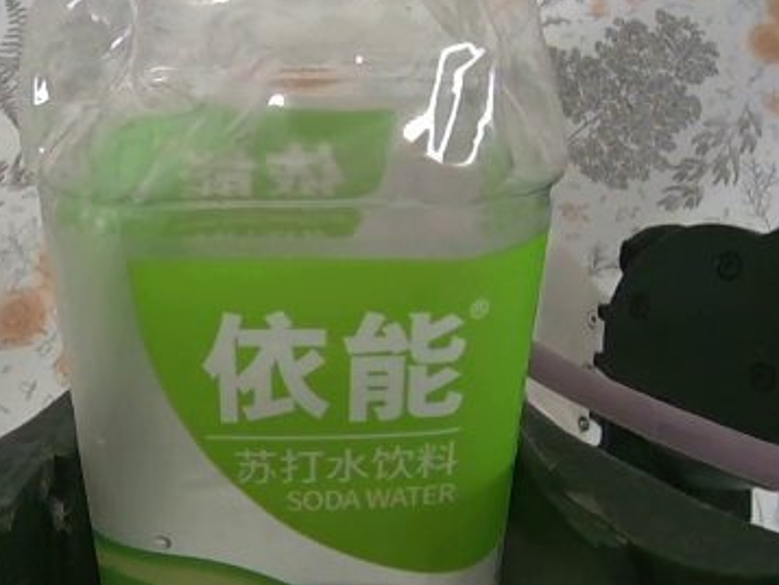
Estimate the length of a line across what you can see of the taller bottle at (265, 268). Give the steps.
True size ≈ 5.3 cm
Edges: (55, 268), (540, 268)
Apparent size = 540 - 55 = 485 px
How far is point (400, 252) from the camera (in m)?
0.09
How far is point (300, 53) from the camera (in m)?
0.09
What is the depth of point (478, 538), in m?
0.10
